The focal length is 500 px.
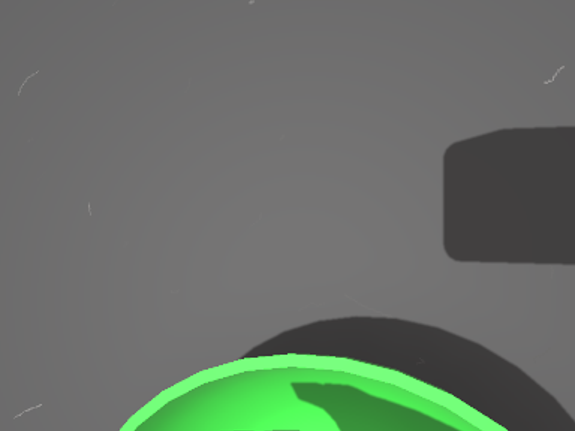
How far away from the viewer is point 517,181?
160mm

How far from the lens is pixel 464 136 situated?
16.4 centimetres

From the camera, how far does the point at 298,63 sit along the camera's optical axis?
17.8cm

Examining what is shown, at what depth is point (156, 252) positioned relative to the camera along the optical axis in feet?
0.612

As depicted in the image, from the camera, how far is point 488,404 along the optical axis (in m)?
0.157

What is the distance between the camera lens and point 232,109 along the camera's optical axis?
7.20 inches

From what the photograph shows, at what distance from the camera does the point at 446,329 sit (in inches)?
6.34

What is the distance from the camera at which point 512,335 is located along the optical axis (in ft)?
0.514

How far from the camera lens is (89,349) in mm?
191

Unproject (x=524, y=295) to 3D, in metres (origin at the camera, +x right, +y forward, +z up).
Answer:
(0.071, 0.157, -0.025)
